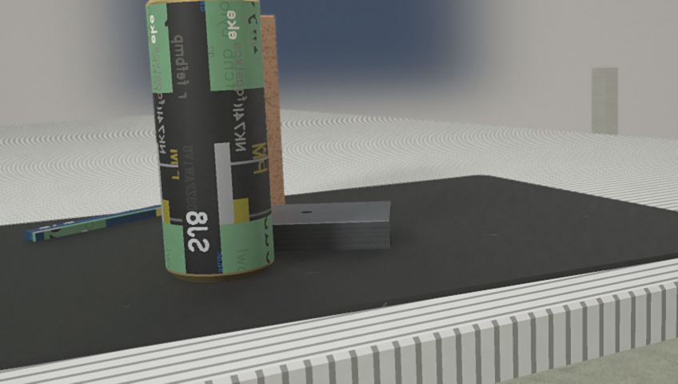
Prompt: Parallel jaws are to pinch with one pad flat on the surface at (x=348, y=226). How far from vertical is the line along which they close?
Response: Approx. 89 degrees.

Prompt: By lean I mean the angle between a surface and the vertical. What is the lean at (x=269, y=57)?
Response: Approx. 0 degrees.

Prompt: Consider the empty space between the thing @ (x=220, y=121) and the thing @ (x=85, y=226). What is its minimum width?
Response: Approx. 13.2 centimetres.

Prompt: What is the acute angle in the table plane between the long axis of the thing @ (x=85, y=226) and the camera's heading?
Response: Approx. 40 degrees.

